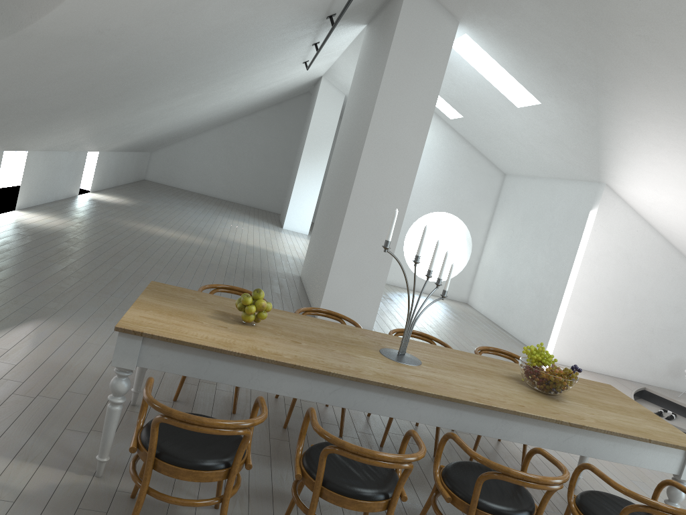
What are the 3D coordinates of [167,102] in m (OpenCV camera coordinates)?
(-2.78, -2.16, 9.38)

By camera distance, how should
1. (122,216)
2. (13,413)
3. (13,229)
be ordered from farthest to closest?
(122,216)
(13,229)
(13,413)

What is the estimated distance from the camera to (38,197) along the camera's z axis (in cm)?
969

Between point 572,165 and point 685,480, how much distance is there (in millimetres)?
5757

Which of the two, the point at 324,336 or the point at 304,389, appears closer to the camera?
the point at 304,389

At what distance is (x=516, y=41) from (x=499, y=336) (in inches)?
185

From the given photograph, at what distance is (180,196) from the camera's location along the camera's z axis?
55.4ft

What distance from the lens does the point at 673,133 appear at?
18.9ft

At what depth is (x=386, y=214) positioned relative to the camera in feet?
23.3

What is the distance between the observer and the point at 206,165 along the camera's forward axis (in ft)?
63.6

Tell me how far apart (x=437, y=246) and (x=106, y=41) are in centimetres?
311

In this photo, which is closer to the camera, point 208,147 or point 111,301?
point 111,301

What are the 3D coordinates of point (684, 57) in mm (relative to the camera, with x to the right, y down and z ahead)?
(2669, -1425, 4644)

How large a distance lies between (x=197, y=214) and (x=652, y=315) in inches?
386

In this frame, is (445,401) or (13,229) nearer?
(445,401)

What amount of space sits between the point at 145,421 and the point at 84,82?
3.63 metres

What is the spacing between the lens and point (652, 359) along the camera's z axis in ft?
28.5

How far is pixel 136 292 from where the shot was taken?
6310 millimetres

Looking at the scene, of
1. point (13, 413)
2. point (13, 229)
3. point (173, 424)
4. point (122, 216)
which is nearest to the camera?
point (173, 424)

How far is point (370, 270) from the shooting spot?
7177 millimetres

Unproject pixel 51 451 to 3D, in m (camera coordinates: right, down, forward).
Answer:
(-1.50, 1.09, 3.06)

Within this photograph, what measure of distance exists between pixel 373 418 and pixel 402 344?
1.34m

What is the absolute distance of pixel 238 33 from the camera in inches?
246
